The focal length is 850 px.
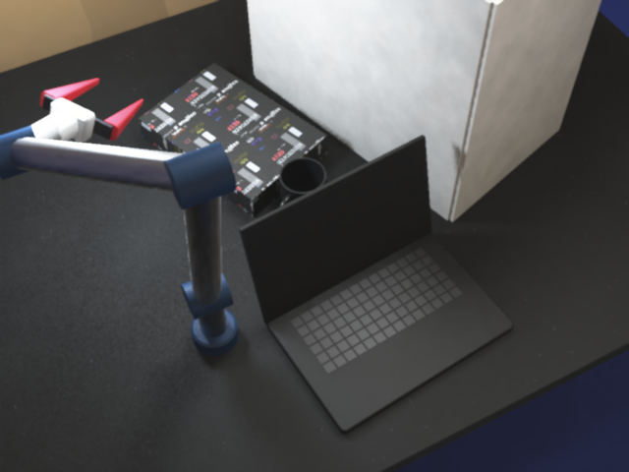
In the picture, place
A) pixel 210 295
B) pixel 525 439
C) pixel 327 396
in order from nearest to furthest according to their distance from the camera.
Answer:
pixel 210 295
pixel 327 396
pixel 525 439

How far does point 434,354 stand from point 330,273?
21.0cm

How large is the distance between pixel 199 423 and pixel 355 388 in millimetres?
241

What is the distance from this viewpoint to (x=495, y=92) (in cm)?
127.5

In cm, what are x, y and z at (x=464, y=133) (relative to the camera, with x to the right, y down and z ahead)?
(23.1, -15.8, 130.5)

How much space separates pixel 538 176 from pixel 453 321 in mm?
360

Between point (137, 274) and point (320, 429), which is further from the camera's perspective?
point (137, 274)

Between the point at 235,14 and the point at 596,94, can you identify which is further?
the point at 235,14

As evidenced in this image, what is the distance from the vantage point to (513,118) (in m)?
1.395

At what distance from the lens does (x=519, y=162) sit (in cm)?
155.5

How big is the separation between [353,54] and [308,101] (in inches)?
8.66

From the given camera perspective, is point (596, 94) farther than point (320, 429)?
Yes

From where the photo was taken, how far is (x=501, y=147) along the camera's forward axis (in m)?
1.436

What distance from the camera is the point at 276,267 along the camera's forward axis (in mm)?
1297

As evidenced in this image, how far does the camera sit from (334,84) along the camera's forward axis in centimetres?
149.6

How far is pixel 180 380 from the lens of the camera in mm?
1311

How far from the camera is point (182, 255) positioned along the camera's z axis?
144.8 cm

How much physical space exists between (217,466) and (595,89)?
40.60 inches

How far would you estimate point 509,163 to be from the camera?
1.518m

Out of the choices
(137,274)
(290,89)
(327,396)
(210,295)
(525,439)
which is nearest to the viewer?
(210,295)

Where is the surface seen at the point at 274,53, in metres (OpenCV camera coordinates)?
(-0.075, -0.342, 1.588)

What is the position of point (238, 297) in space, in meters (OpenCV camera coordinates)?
(-0.126, 0.101, 1.397)

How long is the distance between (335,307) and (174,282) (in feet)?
0.901
